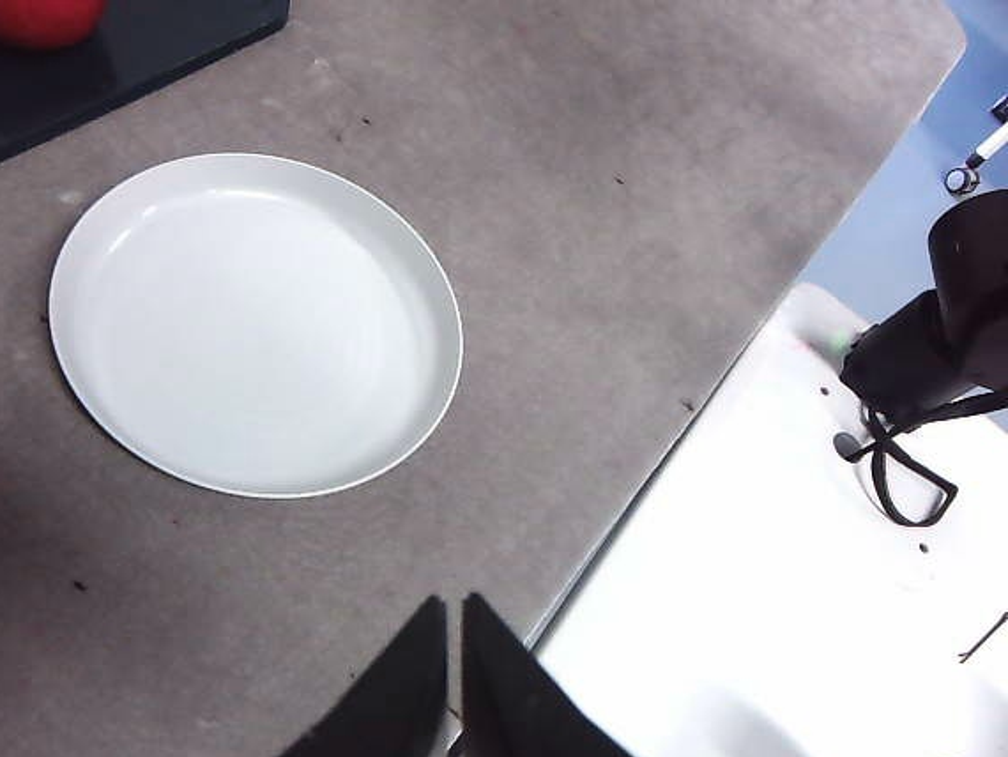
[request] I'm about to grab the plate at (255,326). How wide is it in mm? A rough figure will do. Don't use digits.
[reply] one hundred eighty-seven millimetres
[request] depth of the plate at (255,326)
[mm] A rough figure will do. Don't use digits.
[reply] three hundred eighty-seven millimetres
